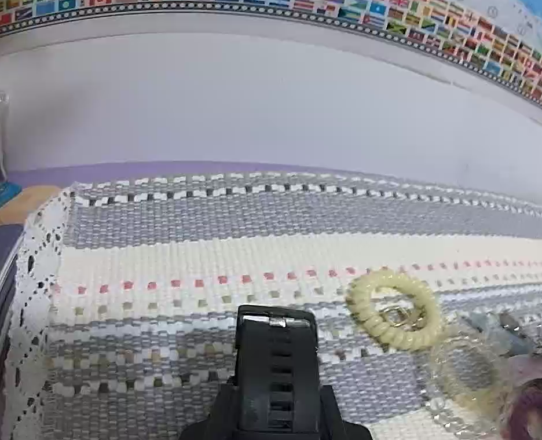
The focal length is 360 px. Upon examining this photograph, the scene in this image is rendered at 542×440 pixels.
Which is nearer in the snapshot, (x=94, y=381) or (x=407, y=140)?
(x=94, y=381)

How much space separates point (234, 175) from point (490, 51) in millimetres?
266

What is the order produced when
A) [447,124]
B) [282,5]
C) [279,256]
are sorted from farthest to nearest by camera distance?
[447,124]
[282,5]
[279,256]

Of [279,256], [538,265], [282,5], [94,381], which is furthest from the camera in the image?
[538,265]

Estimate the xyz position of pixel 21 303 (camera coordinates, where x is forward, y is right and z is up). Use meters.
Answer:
(0.149, -0.131, -0.035)

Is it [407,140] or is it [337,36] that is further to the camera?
[407,140]

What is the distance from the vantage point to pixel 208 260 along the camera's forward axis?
197mm

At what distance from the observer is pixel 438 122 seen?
31.1 cm

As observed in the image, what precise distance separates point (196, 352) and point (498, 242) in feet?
0.88

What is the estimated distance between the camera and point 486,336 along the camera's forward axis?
0.19m

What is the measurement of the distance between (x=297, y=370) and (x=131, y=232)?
0.14m

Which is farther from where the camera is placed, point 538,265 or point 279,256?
point 538,265

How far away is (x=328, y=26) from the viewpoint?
0.25m

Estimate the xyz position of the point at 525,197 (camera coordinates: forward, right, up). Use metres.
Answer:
(0.376, 0.322, 0.048)

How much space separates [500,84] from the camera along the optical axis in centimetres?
28.7

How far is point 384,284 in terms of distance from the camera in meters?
0.20

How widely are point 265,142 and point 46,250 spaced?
7.75 inches

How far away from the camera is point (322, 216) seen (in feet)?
0.78

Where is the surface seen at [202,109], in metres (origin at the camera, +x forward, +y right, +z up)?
(0.282, -0.055, 0.093)

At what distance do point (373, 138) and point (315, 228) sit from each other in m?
0.14

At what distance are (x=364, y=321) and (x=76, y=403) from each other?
0.15m

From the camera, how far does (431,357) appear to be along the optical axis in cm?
17.0

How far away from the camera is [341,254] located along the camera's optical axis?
220mm
